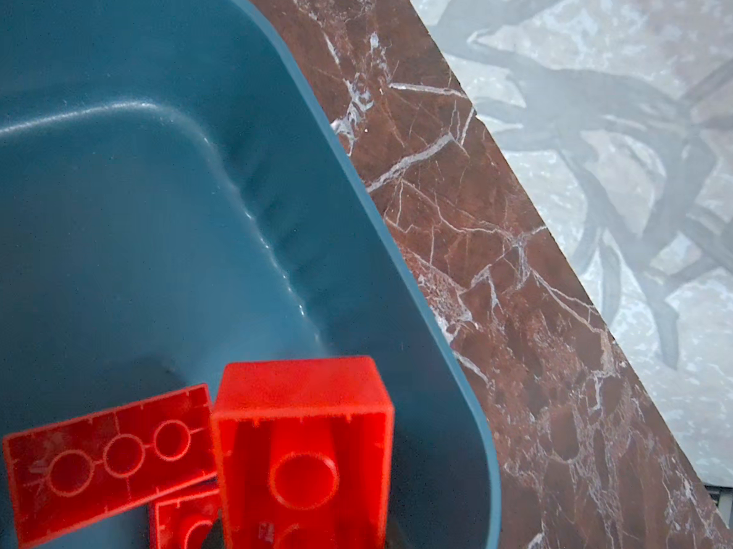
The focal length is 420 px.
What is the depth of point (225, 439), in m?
0.072
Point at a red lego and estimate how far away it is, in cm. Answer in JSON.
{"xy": [299, 416], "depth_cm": 6.9}
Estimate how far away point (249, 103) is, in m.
0.178
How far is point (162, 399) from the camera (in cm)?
14.9
